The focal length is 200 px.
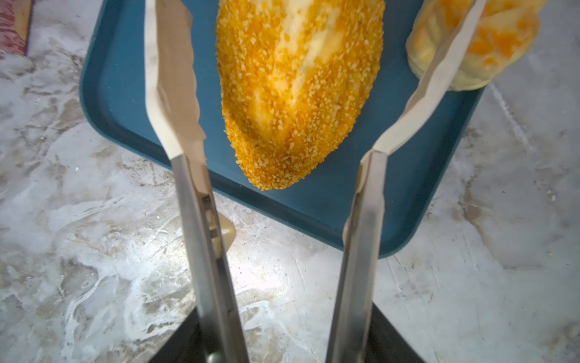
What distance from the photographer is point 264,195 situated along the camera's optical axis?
161mm

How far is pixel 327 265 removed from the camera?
16.8 centimetres

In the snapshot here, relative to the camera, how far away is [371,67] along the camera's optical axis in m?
0.111

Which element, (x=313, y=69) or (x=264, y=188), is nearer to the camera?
(x=313, y=69)

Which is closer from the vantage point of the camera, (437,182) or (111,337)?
(437,182)

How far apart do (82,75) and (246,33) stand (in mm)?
140

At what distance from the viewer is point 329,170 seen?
158 millimetres

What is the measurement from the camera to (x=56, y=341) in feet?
0.585

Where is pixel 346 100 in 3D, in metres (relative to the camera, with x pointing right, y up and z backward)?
(0.033, 0.040, -0.110)

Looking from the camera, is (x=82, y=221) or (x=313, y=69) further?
(x=82, y=221)

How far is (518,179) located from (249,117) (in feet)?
0.695

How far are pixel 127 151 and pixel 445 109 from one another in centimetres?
25.1

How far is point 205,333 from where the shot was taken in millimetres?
60

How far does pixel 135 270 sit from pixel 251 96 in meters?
0.171

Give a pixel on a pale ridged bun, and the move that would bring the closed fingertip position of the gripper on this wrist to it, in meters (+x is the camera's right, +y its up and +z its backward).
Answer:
(490,41), offset (0.109, 0.118, -0.012)

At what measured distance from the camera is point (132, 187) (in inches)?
6.61

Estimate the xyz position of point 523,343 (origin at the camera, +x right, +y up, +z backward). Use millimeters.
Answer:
(198, -127, -169)

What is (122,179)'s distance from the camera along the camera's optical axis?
16.8 cm
